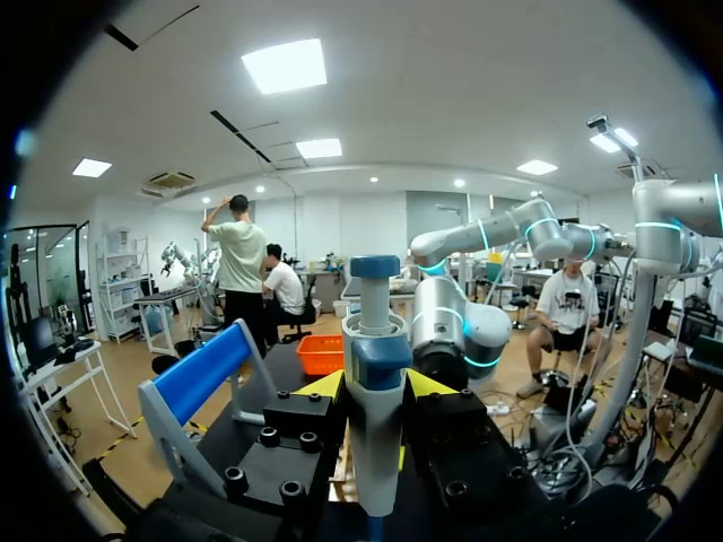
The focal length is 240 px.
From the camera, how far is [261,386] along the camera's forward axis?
0.636 metres

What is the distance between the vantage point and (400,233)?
5.599 metres

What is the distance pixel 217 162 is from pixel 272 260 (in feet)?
6.570

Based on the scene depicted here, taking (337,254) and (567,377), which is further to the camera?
(337,254)

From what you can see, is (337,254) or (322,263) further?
(337,254)

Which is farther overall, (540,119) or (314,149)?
(314,149)

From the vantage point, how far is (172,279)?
3.696 metres

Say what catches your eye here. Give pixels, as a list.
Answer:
- pipette [374,372]

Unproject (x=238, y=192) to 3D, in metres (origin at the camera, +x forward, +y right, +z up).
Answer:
(4.263, -2.855, 1.921)

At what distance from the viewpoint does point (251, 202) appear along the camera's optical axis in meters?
5.207

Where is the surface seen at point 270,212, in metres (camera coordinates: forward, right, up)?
(5.311, -2.509, 1.711)

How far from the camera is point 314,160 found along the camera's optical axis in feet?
11.520

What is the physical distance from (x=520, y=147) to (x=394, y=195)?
3.276 m

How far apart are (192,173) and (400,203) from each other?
451.6 cm

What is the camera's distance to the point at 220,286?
1792 millimetres

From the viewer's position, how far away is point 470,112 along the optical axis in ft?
6.500

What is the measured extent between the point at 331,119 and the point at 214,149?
5.337ft

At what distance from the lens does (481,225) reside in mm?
689
